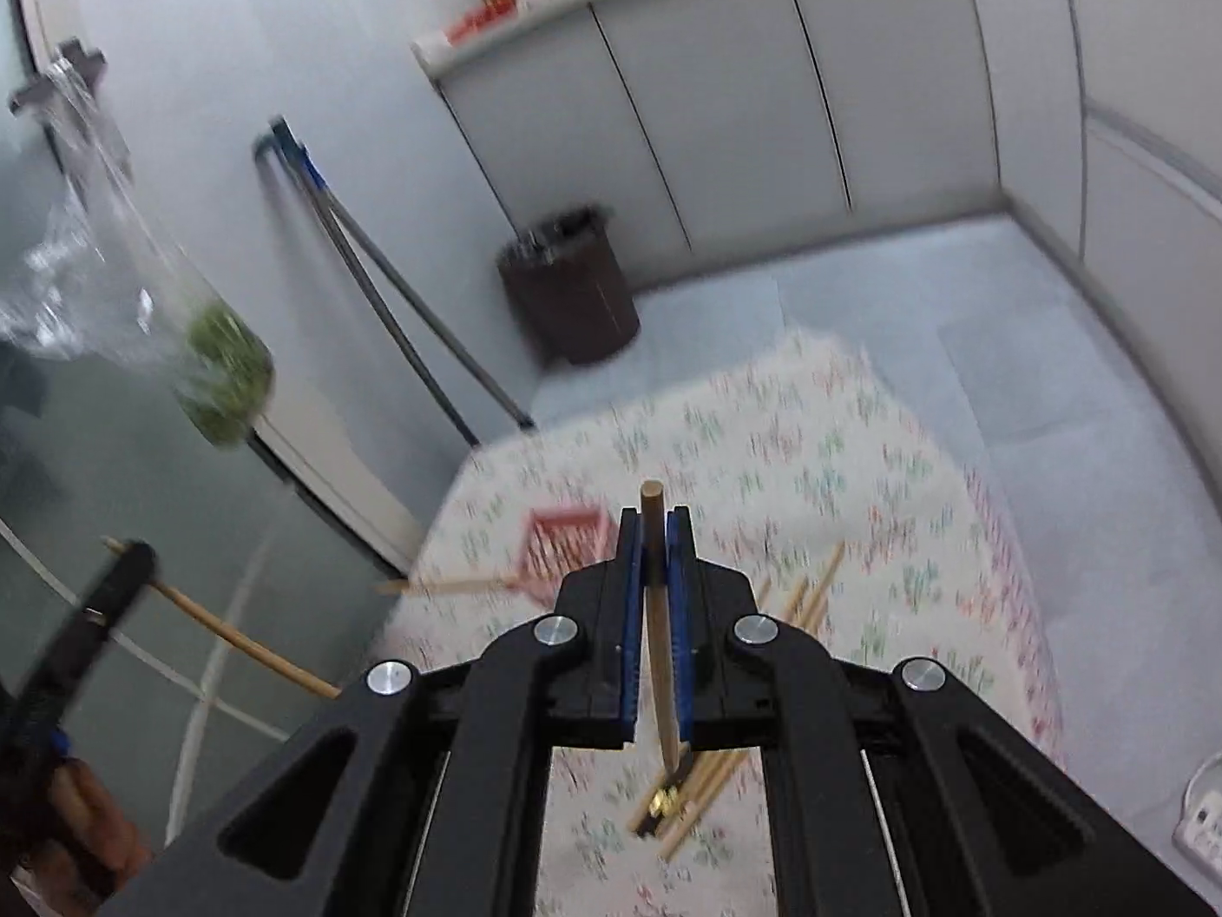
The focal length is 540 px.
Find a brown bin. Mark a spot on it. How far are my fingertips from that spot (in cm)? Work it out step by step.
Where the fingertips would meet: pixel (660, 541), depth ≈ 12.9 cm
Brown bin: pixel (561, 273), depth ≈ 106.4 cm
Forward = object depth - fingertip depth = 106.4 - 12.9 = 93.5 cm
Right of the fingertips ≈ -19.4 cm
Down from the fingertips ≈ -28.3 cm
Straight-line distance = √(forward² + right² + down²) = √(93.5² + (-19.4)² + (-28.3)²) = 99.6 cm
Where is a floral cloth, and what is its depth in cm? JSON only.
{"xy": [787, 453], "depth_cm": 50.1}
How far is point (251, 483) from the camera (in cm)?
43.1
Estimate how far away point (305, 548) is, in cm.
47.1
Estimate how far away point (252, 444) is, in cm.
43.8
